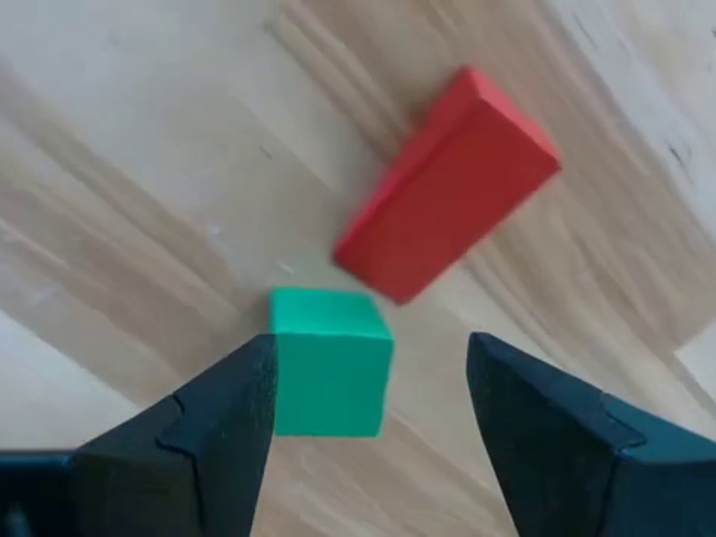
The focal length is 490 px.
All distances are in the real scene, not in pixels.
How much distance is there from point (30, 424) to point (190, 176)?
93mm

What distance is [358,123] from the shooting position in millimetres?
136

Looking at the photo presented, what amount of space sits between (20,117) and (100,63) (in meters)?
0.025

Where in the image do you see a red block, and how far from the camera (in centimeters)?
(448, 184), 12.7 centimeters

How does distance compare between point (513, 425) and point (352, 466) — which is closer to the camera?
point (513, 425)

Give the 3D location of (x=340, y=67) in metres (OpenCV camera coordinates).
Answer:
(-0.005, -0.054, 0.131)

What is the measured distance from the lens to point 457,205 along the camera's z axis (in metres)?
0.130

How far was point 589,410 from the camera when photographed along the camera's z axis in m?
0.071

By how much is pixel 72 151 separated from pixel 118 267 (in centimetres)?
3.4

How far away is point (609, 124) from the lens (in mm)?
150

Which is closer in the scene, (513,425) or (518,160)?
(513,425)

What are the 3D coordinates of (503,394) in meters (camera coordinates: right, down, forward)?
(0.026, 0.023, 0.090)

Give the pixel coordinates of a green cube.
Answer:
(327, 363)

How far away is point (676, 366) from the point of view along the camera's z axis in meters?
0.184

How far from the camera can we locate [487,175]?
0.409ft

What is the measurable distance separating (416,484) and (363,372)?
8.1cm

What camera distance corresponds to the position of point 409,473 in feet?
0.581

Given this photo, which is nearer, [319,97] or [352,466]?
[319,97]

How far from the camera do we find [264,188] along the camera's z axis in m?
0.137
